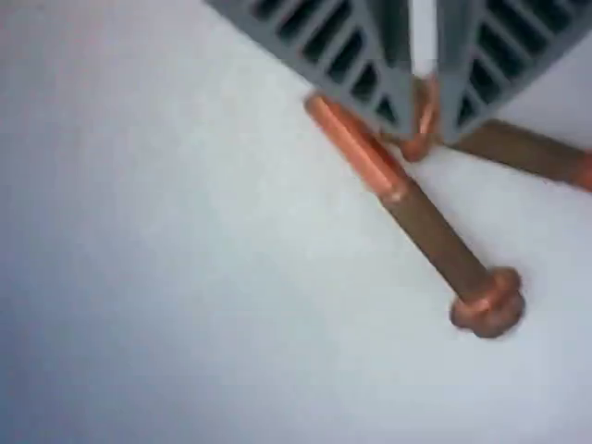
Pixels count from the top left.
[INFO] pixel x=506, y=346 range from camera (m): 0.20
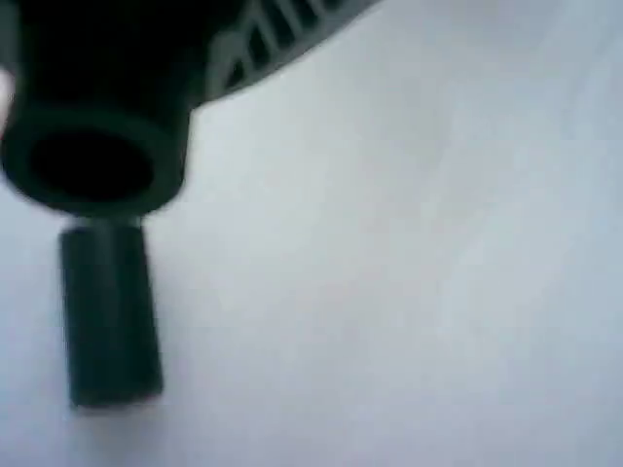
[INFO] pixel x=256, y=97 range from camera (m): 0.21
